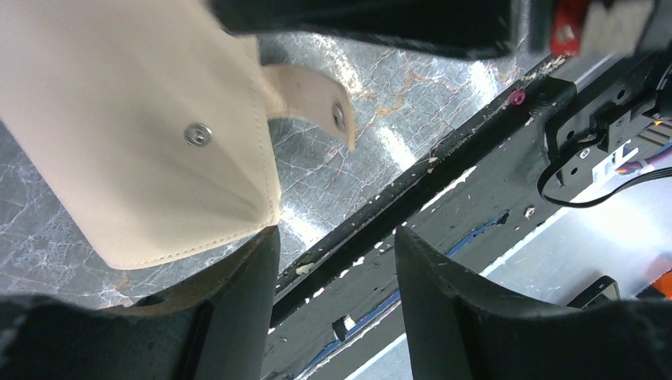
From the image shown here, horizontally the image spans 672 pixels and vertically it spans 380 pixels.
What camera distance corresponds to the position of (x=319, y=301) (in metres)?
0.229

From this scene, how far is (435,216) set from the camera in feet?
0.746

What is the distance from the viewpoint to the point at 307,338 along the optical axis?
0.247 meters

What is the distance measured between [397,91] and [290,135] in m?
0.055

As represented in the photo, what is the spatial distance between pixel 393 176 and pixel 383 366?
0.693ft

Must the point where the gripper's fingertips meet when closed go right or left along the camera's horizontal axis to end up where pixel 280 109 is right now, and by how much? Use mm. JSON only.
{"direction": "left", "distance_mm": 24}

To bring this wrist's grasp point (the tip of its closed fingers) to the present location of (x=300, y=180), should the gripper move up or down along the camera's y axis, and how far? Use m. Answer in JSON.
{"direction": "up", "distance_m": 0.024}

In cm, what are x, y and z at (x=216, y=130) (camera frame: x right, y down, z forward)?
(-4.4, -2.2, 12.0)

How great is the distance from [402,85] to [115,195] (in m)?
0.127

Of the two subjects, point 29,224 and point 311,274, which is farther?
point 311,274

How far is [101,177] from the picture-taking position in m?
0.114

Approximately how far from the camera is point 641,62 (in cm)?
21.0

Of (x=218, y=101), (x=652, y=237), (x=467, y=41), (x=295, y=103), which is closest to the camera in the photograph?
(x=467, y=41)

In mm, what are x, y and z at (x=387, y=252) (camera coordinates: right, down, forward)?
(31, 40, 229)

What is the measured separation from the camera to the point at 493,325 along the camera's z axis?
53mm

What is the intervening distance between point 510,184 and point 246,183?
0.187m

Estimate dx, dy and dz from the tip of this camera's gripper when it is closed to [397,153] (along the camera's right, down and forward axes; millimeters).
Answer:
(32, -39, 35)

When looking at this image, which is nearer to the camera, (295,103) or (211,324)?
(211,324)

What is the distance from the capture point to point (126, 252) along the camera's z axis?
13.3 centimetres

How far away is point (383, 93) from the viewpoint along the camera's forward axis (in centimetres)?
16.0

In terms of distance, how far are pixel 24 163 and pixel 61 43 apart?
5.3 centimetres

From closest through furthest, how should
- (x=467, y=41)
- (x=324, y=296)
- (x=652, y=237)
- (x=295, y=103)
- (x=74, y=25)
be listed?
1. (x=467, y=41)
2. (x=74, y=25)
3. (x=295, y=103)
4. (x=324, y=296)
5. (x=652, y=237)

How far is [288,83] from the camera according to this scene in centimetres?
13.8

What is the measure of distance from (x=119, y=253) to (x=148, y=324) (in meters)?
0.105

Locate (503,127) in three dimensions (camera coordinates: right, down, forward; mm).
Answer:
(101, -40, 213)

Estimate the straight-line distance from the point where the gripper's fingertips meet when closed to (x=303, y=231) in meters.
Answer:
0.044

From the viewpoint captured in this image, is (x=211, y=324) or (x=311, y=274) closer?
(x=211, y=324)
